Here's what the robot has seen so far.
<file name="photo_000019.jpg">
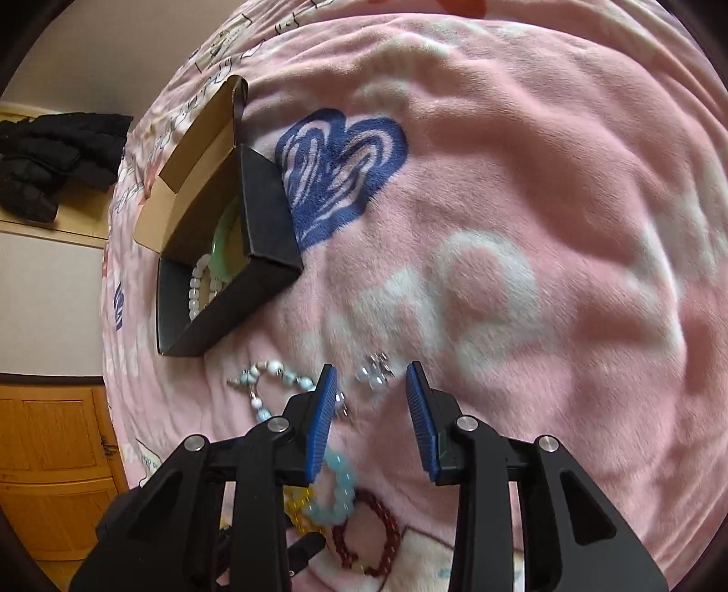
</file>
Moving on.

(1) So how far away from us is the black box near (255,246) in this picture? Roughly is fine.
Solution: 0.13 metres
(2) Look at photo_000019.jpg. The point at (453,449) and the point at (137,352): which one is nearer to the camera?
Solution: the point at (453,449)
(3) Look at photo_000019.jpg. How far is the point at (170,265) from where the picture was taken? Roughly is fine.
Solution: 0.22 metres
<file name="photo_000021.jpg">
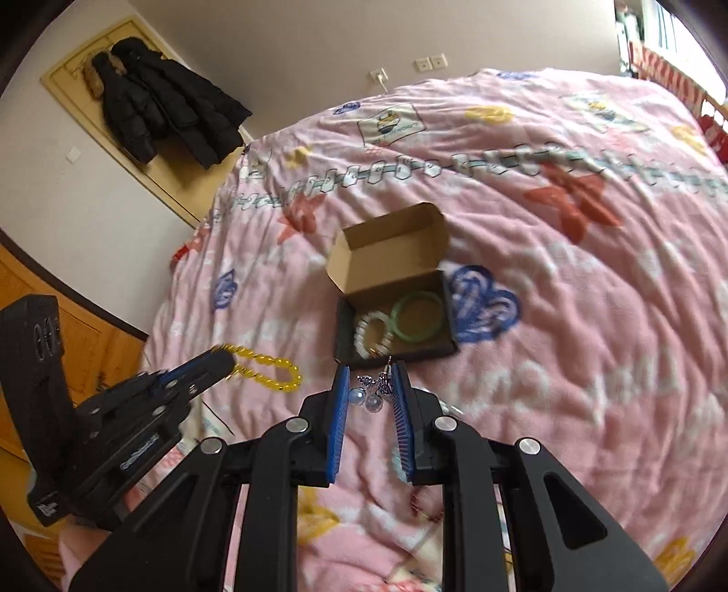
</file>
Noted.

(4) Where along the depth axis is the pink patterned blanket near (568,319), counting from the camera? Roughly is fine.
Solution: 0.26 metres
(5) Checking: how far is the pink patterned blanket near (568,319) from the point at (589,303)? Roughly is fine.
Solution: 0.04 metres
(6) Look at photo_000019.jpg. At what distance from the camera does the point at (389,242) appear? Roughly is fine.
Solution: 0.13 metres
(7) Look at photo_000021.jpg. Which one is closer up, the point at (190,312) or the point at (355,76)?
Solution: the point at (190,312)
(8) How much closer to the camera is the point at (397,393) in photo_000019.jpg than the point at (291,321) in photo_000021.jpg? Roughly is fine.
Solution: 0.33 metres
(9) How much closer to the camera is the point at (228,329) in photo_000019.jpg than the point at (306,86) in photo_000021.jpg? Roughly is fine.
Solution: 1.28 metres
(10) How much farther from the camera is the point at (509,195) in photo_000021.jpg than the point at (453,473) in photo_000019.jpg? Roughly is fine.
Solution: 0.32 metres
